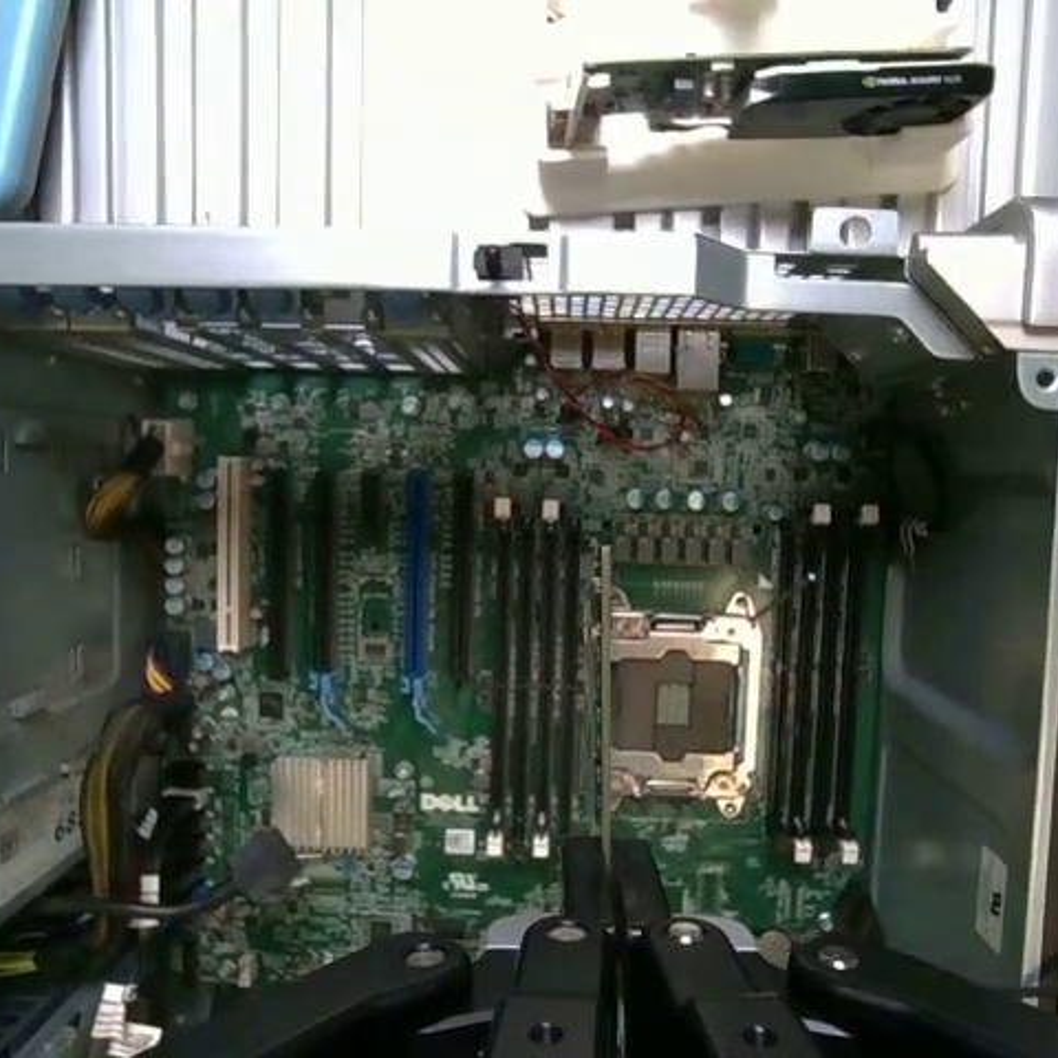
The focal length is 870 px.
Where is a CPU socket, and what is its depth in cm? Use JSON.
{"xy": [688, 671], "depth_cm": 38.8}
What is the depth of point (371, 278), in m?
0.232
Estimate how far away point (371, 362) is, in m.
0.353
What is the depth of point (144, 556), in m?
0.385
